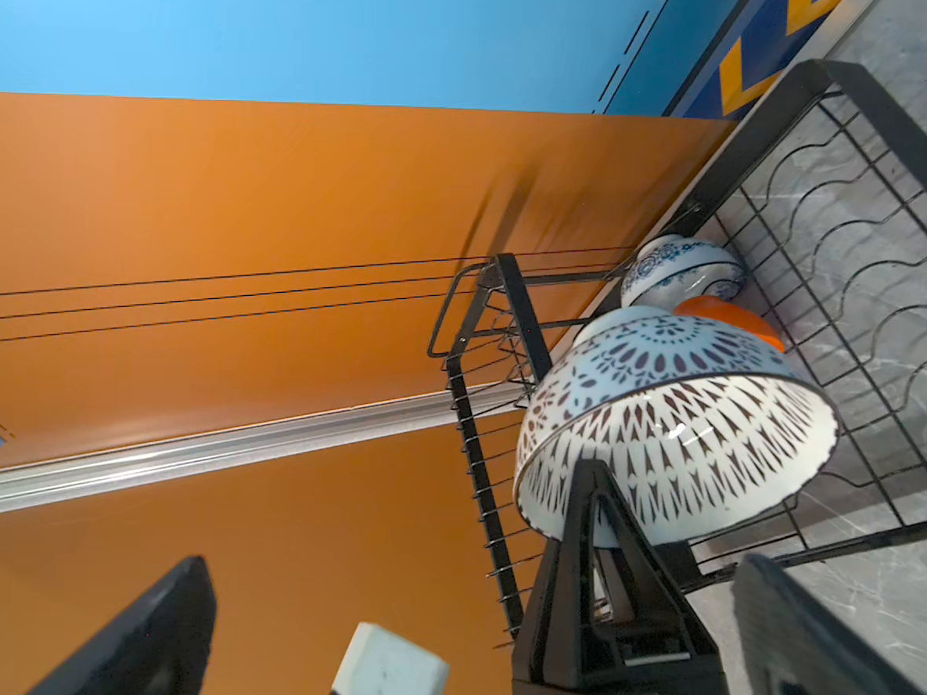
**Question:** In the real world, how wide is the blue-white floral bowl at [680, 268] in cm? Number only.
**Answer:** 5.9

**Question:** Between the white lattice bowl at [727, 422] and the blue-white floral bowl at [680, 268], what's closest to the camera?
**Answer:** white lattice bowl

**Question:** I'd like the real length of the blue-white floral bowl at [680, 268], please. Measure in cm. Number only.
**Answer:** 10.9

